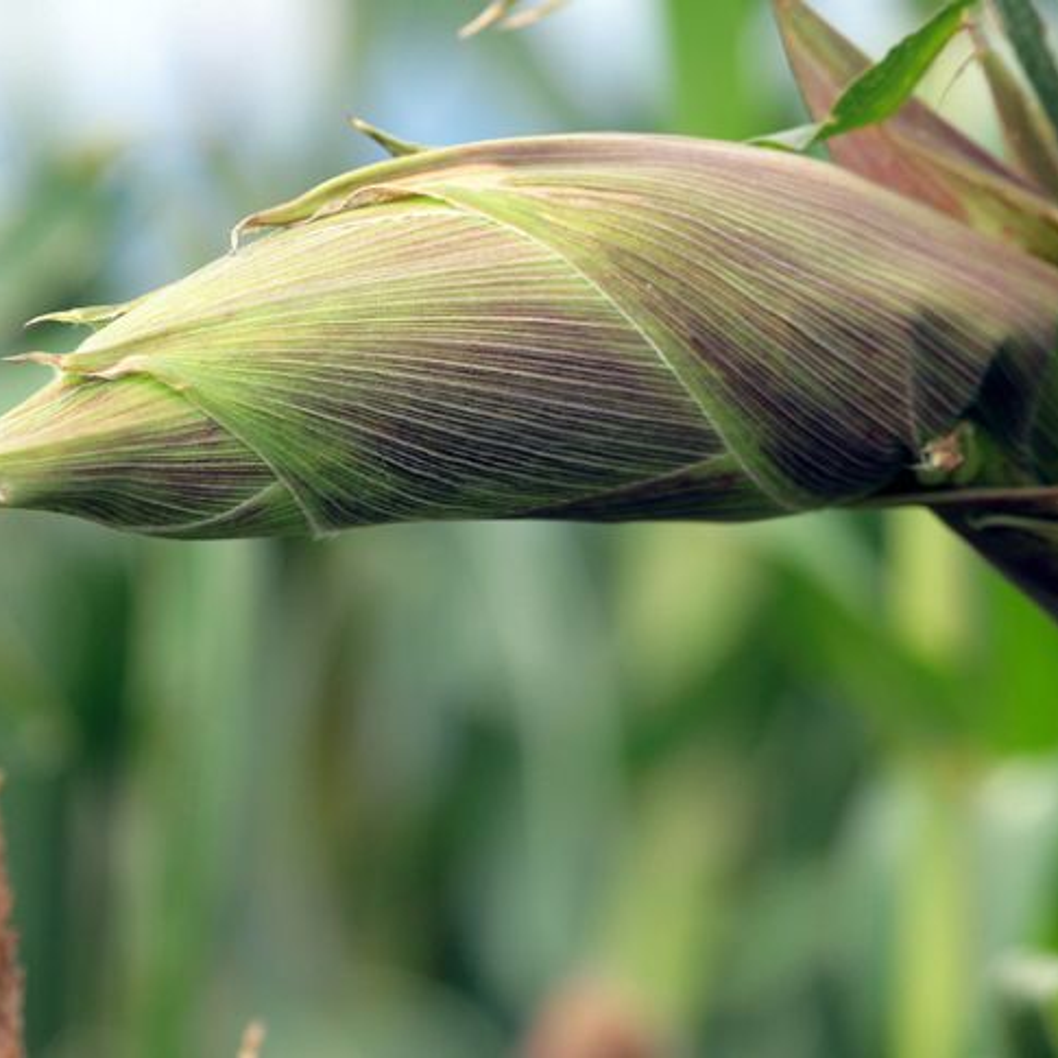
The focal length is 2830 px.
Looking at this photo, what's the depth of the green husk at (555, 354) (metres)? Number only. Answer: 0.530
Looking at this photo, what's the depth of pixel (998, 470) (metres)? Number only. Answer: 0.601
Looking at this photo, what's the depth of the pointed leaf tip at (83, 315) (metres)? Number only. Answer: 0.542
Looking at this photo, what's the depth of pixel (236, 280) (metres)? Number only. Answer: 0.528
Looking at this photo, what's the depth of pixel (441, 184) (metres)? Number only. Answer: 0.534
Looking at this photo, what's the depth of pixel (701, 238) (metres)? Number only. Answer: 0.539
